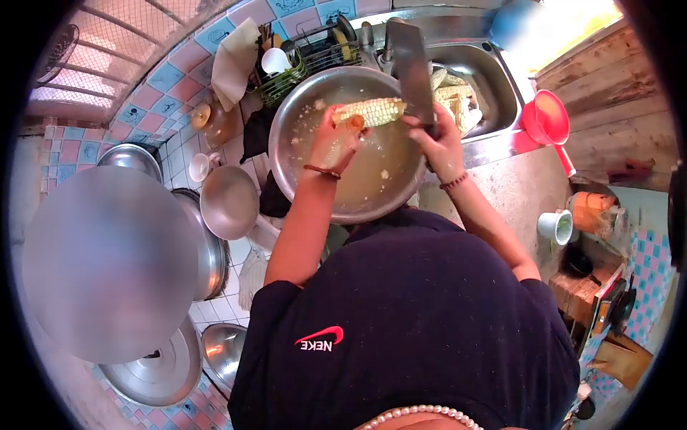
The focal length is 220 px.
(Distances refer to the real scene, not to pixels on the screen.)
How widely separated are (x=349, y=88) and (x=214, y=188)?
482mm

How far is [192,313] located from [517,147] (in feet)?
4.545

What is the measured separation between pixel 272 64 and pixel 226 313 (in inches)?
32.79

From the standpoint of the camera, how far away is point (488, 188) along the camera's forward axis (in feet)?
4.177

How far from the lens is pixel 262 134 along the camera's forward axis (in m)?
0.608

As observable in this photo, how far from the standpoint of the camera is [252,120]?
597 mm

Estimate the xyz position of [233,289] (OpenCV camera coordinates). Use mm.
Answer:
(-410, 257, 675)

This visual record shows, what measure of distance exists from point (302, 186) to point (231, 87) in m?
0.330

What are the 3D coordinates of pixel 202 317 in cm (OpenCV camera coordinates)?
(-61.1, 42.2, 70.0)

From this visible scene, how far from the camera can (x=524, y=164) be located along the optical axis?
1.219m

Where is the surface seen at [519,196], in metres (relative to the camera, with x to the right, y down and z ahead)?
(1.230, -0.144, 1.245)

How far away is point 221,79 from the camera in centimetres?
37.8

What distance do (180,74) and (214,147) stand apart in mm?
266

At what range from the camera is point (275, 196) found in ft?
2.177

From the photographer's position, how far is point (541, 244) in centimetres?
125.4

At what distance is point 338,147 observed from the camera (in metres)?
0.339

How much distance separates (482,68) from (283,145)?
2.776ft

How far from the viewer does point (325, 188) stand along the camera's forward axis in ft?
1.195
